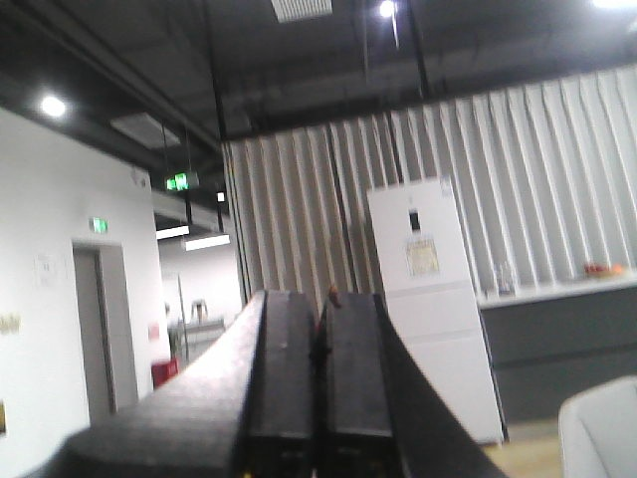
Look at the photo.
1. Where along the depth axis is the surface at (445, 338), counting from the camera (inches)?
126.7 in
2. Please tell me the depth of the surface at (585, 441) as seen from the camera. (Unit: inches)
40.0 in
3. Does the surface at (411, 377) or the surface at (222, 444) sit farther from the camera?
the surface at (411, 377)
